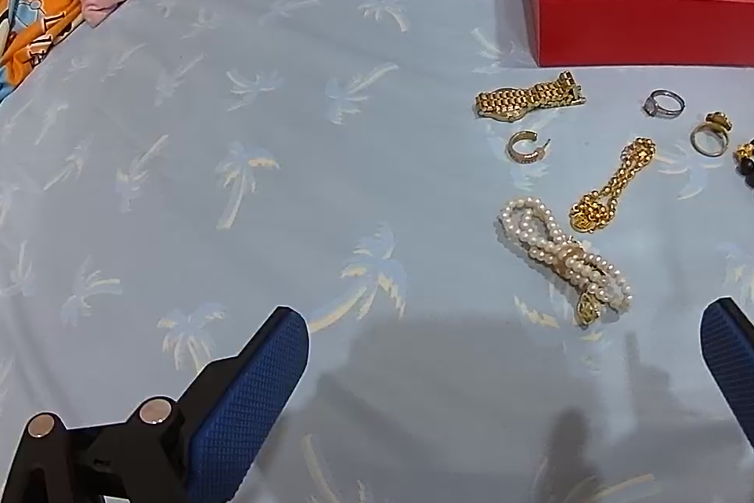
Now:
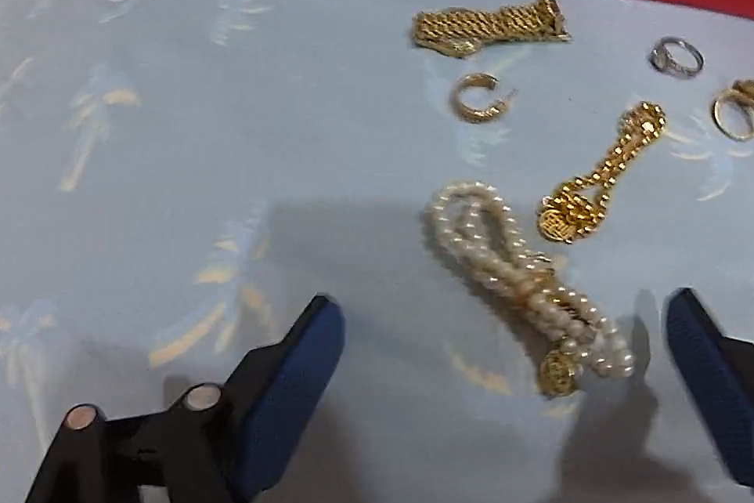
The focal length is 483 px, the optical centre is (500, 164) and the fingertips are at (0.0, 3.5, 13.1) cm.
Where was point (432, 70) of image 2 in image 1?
[492, 132]
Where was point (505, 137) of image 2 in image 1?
[545, 171]
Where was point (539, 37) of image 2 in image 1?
[563, 103]
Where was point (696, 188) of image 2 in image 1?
[678, 192]
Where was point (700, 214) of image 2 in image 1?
[682, 208]
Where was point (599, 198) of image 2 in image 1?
[610, 203]
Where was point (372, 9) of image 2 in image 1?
[443, 93]
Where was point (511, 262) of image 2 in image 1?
[553, 241]
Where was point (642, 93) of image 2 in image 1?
[637, 132]
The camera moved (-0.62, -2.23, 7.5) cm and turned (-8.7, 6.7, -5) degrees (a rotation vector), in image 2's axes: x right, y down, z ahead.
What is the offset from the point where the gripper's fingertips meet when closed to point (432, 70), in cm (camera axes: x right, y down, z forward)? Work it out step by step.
Match in image 1: (492, 132)
Lens distortion: too large to triangulate
Depth by eye ≈ 16.3 cm
Right of the camera = (x - centre x) · depth / focal length = (432 - 500) · 16.3 / 483 = -2.3 cm
Down from the camera = (y - centre y) · depth / focal length = (70 - 164) · 16.3 / 483 = -3.2 cm
Offset = (right, down, depth) - fingertips = (-2.3, -3.2, 16.3) - (0.0, 3.5, 13.1) = (-2.3, -6.7, 3.2) cm
If I closed now, would that point be between the fingertips? no
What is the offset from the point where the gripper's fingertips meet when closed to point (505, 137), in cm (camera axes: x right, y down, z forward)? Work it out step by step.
Match in image 1: (545, 171)
Lens distortion: small
Without the rotation = (545, 171) rotated by (8.7, -6.7, 5) degrees = (491, 99)
Parallax in y = 99 - 137 = -38 px
Pixels from centre = 99 - 164 = -65 px
Depth = (focal length · move down - pixels from centre · move ahead) / parallax = (483 · (-2.23) - (-65) · 7.5) / (-38) = (-1077.09 - (-487.5)) / (-38) = -589.59 / (-38) = 15.5 cm
Right of the camera = (x - centre x) · depth / focal length = (505 - 500) · 15.5 / 483 = 0.2 cm
Down from the camera = (y - centre y) · depth / focal length = (137 - 164) · 15.5 / 483 = -0.9 cm
Offset = (right, down, depth) - fingertips = (0.2, -0.9, 15.5) - (0.0, 3.5, 13.1) = (0.2, -4.4, 2.4) cm
If I closed now, would that point be between the fingertips? no
